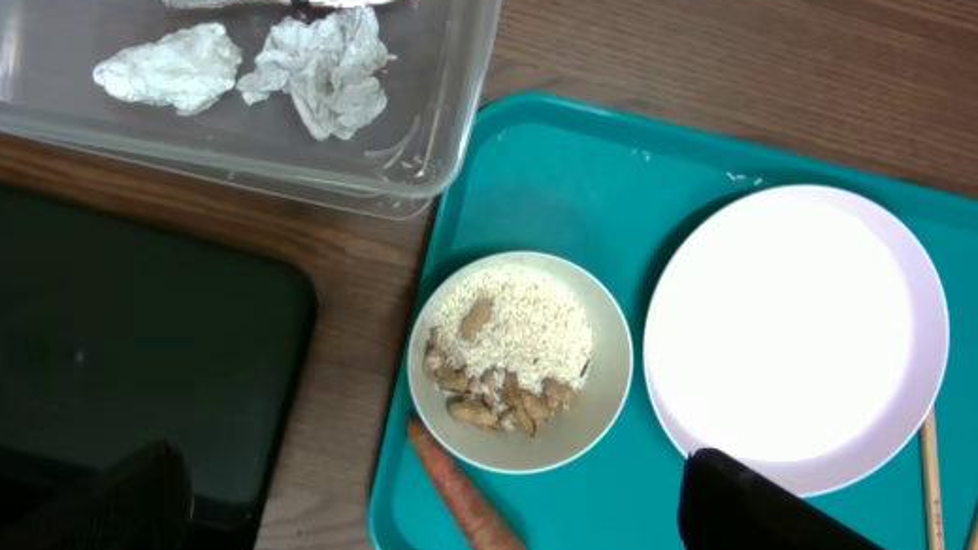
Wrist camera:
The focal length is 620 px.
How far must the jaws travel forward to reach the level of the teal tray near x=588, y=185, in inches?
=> Around 10.8 in to go.
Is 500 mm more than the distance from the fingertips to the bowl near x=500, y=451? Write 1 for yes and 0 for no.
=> 1
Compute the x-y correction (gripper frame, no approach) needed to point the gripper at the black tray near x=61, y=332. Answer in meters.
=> It's 0.219 m left and 0.124 m down.
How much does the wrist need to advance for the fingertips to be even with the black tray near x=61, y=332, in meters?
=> Around 0.228 m forward.
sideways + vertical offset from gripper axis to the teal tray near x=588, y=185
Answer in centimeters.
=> Shift 9.0 cm right and 5.0 cm down.
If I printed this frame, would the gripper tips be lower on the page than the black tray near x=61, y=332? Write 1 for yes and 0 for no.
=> 1.
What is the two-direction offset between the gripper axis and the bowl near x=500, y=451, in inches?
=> Move 1.4 in right and 6.9 in down.
